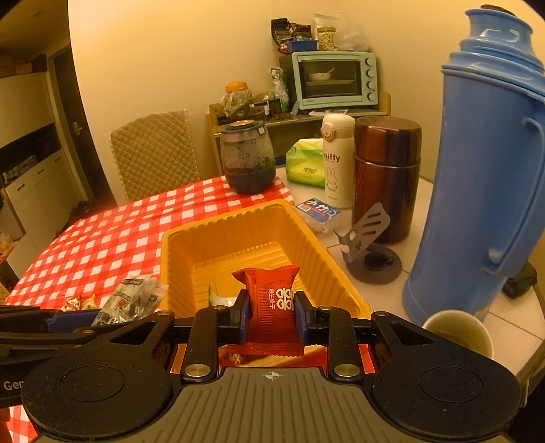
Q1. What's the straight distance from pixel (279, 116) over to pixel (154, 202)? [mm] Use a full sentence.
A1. The real-world distance between pixel (279, 116) and pixel (154, 202) is approximately 751 mm.

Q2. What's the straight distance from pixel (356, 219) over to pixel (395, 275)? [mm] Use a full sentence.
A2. The real-world distance between pixel (356, 219) and pixel (395, 275) is approximately 127 mm.

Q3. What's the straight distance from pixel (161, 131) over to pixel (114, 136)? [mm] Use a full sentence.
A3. The real-world distance between pixel (161, 131) and pixel (114, 136) is approximately 249 mm.

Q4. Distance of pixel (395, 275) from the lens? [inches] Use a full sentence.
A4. From the viewpoint of this photo, pixel (395, 275) is 13.6 in away.

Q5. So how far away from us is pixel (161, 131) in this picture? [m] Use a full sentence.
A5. Pixel (161, 131) has a depth from the camera of 1.094 m.

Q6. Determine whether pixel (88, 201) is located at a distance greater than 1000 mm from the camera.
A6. Yep.

